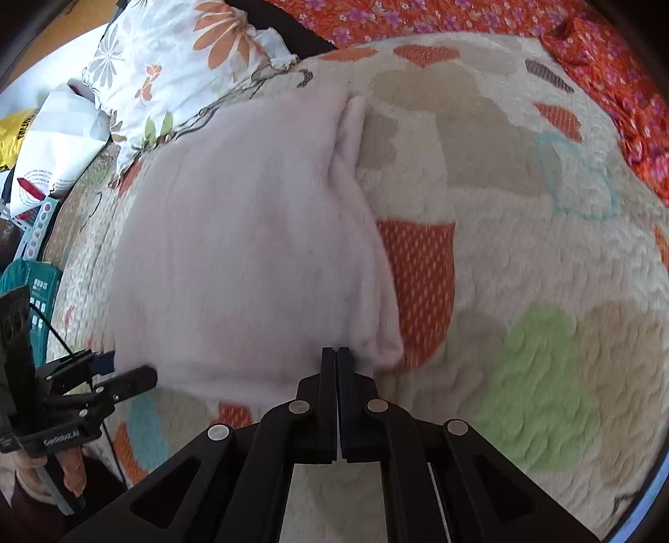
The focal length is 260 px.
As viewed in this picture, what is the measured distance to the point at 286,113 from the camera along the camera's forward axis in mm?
161

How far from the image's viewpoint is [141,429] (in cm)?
15.9

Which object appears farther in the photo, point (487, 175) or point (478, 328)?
point (487, 175)

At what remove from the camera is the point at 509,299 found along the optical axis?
0.117 metres

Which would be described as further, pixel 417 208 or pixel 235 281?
pixel 417 208

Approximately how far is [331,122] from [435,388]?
18.2 centimetres

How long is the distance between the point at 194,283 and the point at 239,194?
5.9cm

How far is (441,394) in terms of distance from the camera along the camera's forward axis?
11.0 cm

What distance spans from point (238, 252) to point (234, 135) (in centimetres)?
10.6

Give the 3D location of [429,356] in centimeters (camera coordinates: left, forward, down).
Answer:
(-5.0, 12.1, 3.5)

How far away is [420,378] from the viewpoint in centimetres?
11.7

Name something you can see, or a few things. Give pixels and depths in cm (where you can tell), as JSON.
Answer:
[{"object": "bedspread", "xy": [501, 208], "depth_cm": 13.5}, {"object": "floral pillow", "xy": [175, 67]}]

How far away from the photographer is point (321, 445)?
64 mm

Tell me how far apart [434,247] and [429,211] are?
0.086ft

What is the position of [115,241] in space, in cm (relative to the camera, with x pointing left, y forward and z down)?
(34.9, 30.5, -7.7)

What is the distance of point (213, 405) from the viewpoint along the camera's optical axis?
0.144 meters

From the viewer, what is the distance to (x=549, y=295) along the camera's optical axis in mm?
109
